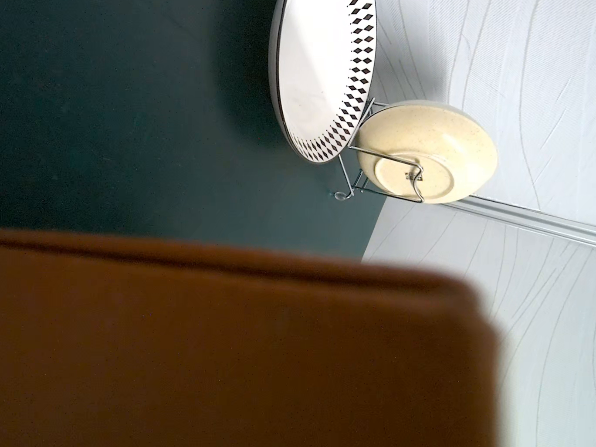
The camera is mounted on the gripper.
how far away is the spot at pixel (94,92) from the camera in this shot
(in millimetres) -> About 172 millimetres from the camera.
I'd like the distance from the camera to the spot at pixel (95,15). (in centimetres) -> The spot at pixel (95,15) sits about 16.1 centimetres away.
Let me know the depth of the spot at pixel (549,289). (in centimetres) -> Close to 59.5 centimetres.
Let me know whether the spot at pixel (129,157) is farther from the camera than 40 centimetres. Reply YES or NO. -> NO
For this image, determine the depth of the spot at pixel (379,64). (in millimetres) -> I'd estimate 457 millimetres.
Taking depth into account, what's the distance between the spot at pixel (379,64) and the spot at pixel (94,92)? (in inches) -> 16.3 inches
